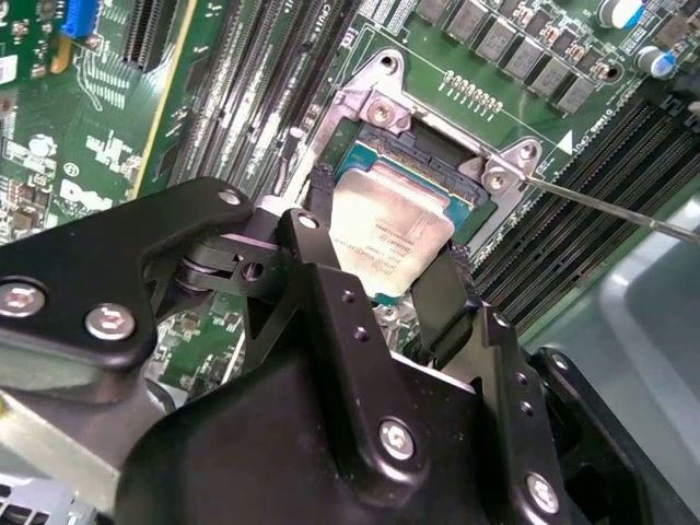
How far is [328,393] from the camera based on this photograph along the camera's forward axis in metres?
0.069

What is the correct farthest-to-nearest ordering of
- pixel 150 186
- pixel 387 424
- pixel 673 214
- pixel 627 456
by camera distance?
pixel 673 214
pixel 150 186
pixel 627 456
pixel 387 424

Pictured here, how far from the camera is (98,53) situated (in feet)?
0.443

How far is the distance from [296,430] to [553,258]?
14.2cm

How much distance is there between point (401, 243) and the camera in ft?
0.488

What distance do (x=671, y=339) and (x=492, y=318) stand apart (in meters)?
0.075

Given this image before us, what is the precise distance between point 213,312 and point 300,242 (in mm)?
111

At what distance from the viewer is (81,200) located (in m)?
0.166

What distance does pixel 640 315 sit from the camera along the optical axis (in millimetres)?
158

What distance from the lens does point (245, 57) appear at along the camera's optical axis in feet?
0.433

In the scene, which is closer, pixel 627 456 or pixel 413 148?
pixel 627 456

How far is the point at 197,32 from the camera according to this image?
0.355 ft

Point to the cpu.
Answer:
(388, 223)

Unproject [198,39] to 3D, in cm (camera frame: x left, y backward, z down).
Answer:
(3.9, -11.2, -5.7)

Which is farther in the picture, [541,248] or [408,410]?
[541,248]

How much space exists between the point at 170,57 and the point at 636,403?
0.190m

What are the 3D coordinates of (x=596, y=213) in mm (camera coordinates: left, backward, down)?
(-91, -159, -17)

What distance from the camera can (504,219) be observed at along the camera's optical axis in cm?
16.2
